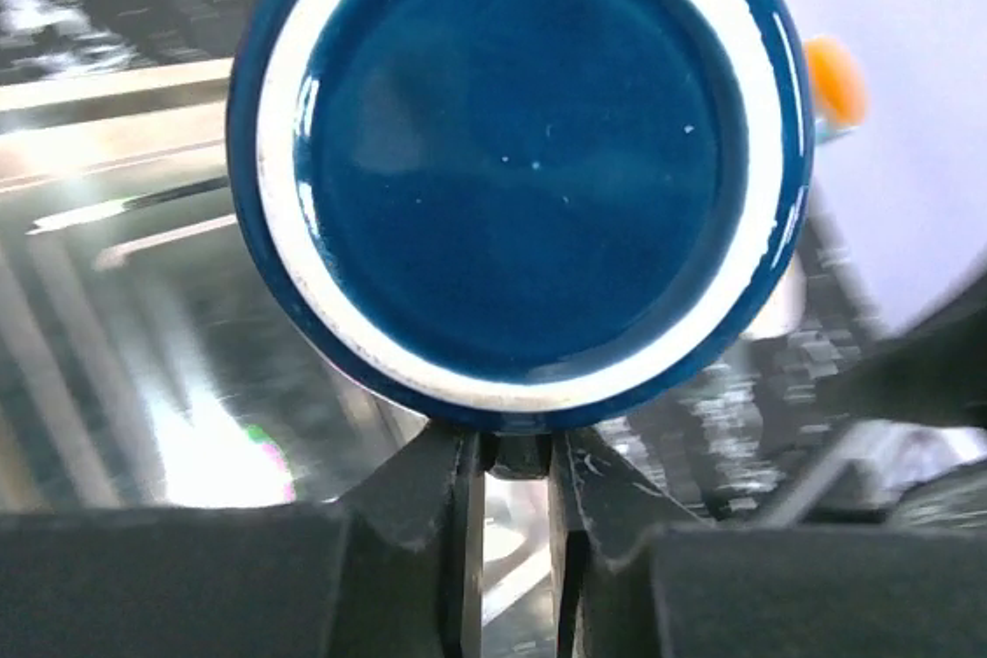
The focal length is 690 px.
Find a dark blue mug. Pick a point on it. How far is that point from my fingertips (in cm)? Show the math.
Where the fingertips would meet: pixel (522, 399), depth ≈ 14.9 cm
Dark blue mug: pixel (518, 125), depth ≈ 9.1 cm
Ahead = object depth − fingertip depth = 9.1 − 14.9 = -5.8 cm
Right of the fingertips ≈ 0.0 cm
Down from the fingertips ≈ -4.4 cm
Straight-line distance = √(ahead² + right² + down²) = √((-5.8)² + 0.0² + (-4.4)²) = 7.3 cm
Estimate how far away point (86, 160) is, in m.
0.337
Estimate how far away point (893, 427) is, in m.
0.674
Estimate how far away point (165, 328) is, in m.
0.339
